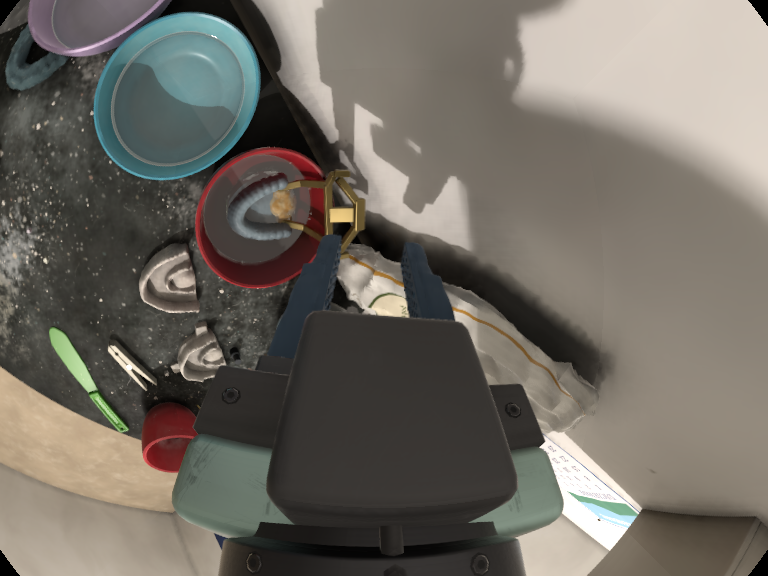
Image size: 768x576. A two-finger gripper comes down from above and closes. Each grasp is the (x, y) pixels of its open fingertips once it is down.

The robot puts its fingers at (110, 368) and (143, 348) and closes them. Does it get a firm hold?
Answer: Yes

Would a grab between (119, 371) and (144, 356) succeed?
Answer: Yes

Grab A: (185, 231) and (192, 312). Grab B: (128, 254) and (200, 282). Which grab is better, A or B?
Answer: A

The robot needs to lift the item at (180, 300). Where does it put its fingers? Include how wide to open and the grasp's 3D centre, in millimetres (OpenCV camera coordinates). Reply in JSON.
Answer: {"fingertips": [[169, 232], [172, 316]], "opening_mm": 83, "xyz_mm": [-188, -10, 195]}

